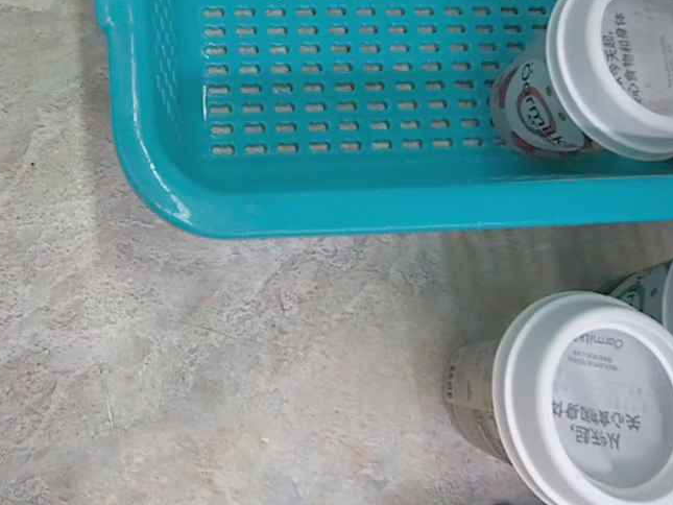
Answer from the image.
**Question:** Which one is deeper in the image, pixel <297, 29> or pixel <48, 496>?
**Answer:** It would be pixel <297, 29>.

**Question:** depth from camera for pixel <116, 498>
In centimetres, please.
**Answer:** Estimated at 28.0 centimeters.

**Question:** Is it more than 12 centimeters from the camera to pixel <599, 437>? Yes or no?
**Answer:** yes

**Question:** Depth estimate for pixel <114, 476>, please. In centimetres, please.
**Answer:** Approximately 28.0 centimeters.

